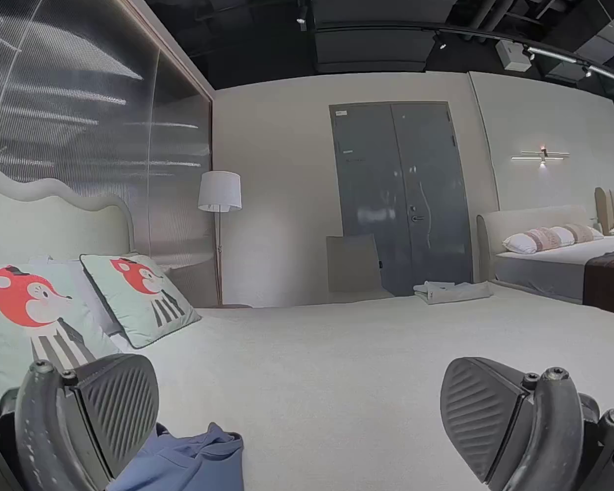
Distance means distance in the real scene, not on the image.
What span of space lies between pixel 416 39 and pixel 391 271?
2.497m

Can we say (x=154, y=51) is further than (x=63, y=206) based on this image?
Yes

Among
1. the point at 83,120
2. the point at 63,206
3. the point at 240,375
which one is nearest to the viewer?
the point at 240,375

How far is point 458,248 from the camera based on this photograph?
284.9 cm

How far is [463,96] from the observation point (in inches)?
110.58

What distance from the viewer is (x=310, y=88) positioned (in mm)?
2909

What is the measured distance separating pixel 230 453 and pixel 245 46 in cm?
392.5

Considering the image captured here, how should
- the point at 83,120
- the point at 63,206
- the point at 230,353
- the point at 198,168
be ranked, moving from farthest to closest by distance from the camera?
the point at 198,168
the point at 83,120
the point at 63,206
the point at 230,353

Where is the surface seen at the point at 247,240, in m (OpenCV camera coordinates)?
(-0.629, -0.046, 2.903)

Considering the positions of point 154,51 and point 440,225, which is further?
point 440,225

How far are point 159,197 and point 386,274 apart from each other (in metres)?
2.285

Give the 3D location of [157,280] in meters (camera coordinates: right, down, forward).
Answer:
(-0.620, 0.154, 1.061)

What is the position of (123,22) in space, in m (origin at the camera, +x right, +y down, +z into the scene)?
(-1.304, -1.549, 1.261)

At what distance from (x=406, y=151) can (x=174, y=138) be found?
7.819ft

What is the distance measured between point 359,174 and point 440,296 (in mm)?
2067

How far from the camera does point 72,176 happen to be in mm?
1036

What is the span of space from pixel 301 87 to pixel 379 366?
3.132 meters

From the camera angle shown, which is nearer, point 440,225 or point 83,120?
point 83,120

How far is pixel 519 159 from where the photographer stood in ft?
8.971

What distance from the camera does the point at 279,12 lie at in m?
2.709

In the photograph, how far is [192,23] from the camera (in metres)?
2.647

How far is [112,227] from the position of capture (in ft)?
4.176

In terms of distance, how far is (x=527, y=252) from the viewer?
7.091 ft
